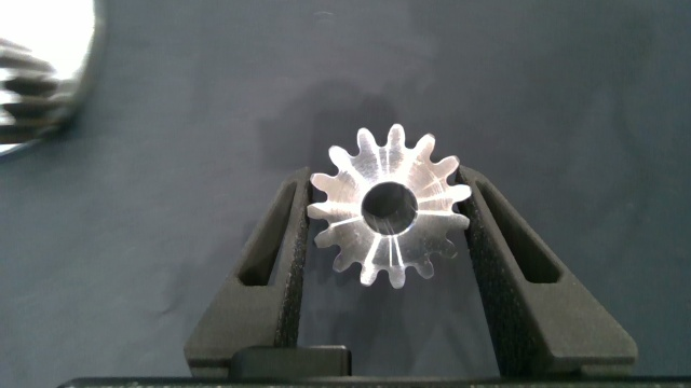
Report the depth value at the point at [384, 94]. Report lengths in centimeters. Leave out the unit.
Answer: 15.4
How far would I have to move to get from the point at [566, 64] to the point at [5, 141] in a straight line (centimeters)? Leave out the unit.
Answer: 23.1
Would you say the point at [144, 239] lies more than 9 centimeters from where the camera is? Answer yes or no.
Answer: yes
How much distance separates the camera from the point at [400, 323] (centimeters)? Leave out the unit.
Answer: 17.6
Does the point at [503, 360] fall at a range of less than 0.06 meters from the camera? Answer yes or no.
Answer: no
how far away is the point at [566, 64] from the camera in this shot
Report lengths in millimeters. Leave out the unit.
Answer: 154
